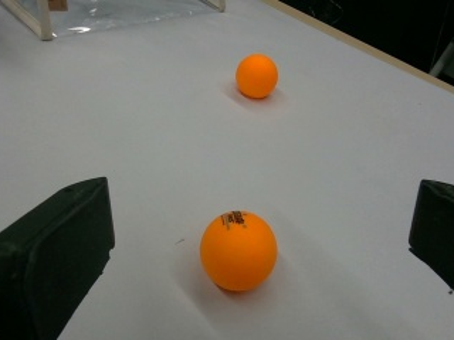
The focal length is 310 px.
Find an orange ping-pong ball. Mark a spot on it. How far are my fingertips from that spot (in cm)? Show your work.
Where the fingertips would meet: at (259, 187), depth ≈ 11.2 cm
Orange ping-pong ball: at (239, 244), depth ≈ 14.4 cm
Ahead = object depth - fingertip depth = 14.4 - 11.2 = 3.2 cm
Right of the fingertips ≈ -0.7 cm
Down from the fingertips ≈ 2.8 cm
Total distance = √(ahead² + right² + down²) = √(3.2² + (-0.7)² + 2.8²) = 4.3 cm
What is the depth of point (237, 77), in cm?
29.2
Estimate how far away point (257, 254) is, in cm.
14.5
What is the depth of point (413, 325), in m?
0.169
